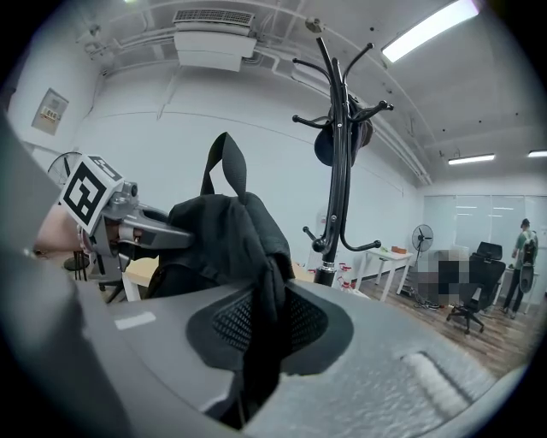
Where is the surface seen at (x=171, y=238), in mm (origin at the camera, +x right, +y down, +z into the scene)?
(-132, 29, 139)

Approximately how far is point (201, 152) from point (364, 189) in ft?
8.336

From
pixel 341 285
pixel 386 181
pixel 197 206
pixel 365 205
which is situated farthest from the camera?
pixel 386 181

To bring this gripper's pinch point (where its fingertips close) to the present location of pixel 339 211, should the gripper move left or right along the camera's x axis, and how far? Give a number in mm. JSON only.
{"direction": "right", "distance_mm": 159}

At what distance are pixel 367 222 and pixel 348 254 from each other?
0.713 meters

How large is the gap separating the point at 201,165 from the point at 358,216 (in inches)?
95.32

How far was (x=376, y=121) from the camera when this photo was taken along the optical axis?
1428 millimetres

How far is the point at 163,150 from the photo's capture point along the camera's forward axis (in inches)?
43.60

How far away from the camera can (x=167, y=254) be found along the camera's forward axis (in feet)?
0.500

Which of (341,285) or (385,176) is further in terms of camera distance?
(385,176)

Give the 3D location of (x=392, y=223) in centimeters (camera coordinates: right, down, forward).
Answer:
(275.2, 18.5, 238.3)

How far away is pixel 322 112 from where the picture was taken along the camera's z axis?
167.2cm

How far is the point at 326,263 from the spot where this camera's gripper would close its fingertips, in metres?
0.237

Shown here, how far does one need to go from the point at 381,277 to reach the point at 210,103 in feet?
14.429

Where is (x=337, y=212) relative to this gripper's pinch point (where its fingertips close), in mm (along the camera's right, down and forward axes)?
(151, -60, 173)

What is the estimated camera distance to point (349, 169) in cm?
28.8

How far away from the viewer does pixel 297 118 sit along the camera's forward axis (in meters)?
0.313

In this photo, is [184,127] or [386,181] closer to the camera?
[184,127]

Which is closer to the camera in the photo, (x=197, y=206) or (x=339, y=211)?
(x=197, y=206)

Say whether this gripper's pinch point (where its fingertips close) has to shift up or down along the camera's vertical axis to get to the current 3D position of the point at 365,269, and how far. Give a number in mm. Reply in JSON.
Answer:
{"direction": "down", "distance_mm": 1015}

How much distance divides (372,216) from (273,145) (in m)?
2.151

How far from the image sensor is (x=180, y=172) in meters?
1.193

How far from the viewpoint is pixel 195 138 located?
3.965ft

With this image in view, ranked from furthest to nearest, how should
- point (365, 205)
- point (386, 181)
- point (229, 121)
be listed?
point (386, 181) → point (365, 205) → point (229, 121)

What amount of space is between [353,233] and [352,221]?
22.2 cm

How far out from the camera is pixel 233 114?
1308 millimetres

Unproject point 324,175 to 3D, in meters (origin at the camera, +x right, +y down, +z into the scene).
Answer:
(0.710, -0.568, 1.725)
